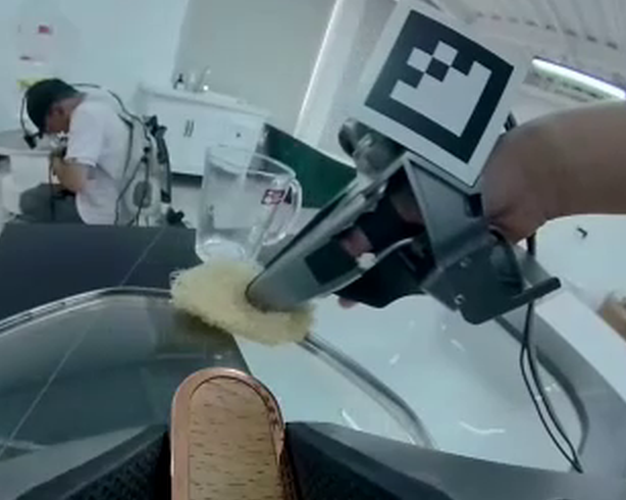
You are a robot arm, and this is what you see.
camera to the spot at (90, 47) distance pls
[centimeters] Leave out the unit.
178

At what distance from the camera does the spot at (209, 43) appear, in centimeters? Leave out the unit.
240

How far is the spot at (13, 186) from where the picture was taken, in centimeters? Leave out the unit.
117

i need the depth for the spot at (196, 5)
[centimeters] Leave out the unit.
215

Estimate the distance between the camera and the spot at (131, 107). [centimeters] Leave out the unit.
221

Estimate depth: the spot at (170, 103). [centimeters] Leave out the unit.
207

